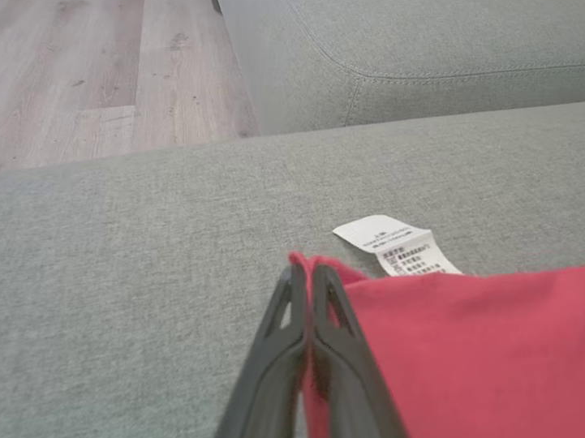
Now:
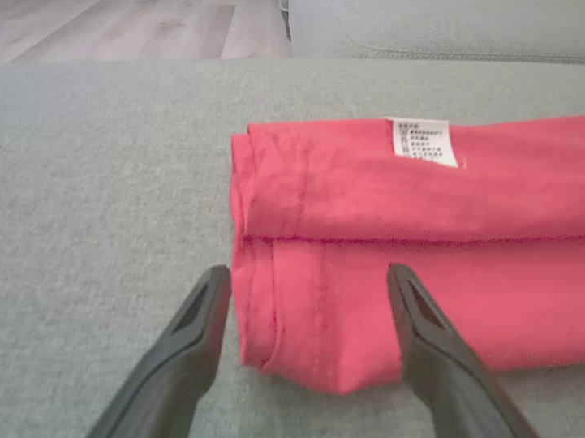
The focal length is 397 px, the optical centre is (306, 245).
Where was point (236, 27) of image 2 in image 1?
[152, 1]
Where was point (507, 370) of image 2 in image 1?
out of view
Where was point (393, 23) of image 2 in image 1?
[386, 33]
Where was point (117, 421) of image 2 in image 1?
on the gripper
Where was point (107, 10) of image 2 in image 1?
out of view
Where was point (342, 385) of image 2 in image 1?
out of view
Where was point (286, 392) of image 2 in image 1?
out of view
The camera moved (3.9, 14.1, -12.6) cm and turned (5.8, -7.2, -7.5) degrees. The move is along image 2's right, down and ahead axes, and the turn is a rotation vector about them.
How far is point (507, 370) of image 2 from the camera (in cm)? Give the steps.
In image 1: out of view, so can't triangulate
Estimated depth ≈ 12.2 cm
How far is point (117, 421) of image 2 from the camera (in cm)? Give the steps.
In image 1: it moves with the camera, so can't triangulate
Estimated depth ≈ 6.2 cm
